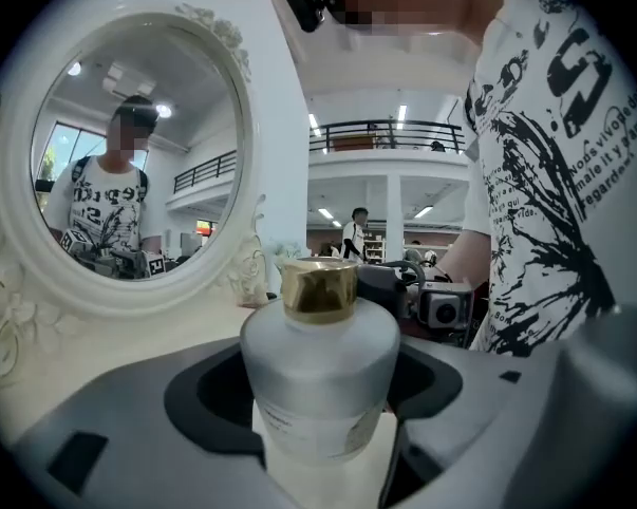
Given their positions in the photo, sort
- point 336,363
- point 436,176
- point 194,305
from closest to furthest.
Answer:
1. point 336,363
2. point 194,305
3. point 436,176

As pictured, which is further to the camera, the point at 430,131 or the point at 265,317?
the point at 430,131

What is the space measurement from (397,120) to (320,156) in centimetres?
195.4

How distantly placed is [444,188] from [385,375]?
420.1 cm

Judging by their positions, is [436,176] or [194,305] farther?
[436,176]

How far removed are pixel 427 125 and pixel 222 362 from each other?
14.967 feet

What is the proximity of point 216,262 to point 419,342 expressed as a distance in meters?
0.364

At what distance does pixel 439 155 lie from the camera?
2318 mm

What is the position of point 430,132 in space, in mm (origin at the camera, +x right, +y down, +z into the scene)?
(2534, -2787, 2659)

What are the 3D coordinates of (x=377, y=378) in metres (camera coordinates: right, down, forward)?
(0.028, 0.059, 0.061)

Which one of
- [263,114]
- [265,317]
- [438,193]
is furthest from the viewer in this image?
[438,193]

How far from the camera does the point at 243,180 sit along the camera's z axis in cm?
39.5

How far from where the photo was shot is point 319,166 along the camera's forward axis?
2.905m

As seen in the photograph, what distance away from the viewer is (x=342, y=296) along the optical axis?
78 mm

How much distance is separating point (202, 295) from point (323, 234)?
4.905 m

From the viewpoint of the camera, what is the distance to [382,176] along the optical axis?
269.1 cm

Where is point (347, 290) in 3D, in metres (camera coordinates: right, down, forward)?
(0.015, 0.019, 0.080)

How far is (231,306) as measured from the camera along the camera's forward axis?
0.366 meters

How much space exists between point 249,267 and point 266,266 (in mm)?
97

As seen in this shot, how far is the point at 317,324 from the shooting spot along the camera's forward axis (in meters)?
0.075

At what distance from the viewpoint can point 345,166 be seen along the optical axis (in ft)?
9.141

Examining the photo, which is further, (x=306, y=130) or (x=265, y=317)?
(x=306, y=130)

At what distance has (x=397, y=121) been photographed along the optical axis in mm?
2660
